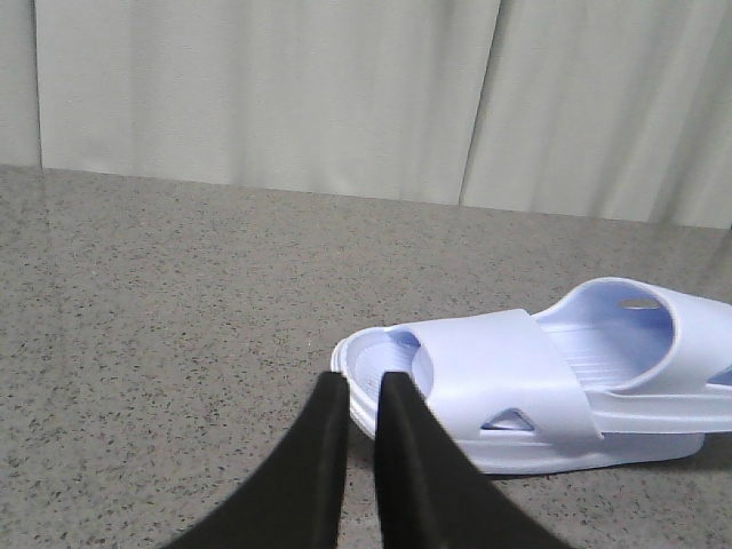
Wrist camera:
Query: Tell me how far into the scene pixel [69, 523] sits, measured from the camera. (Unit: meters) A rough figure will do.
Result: about 0.24 meters
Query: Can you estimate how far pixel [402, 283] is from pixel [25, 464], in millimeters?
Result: about 289 millimeters
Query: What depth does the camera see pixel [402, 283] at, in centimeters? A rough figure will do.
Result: about 47 centimeters
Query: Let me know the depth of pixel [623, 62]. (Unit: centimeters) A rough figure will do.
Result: about 62 centimeters
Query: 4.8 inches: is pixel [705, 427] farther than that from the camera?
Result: yes
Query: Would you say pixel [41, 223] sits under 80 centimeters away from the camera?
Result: yes
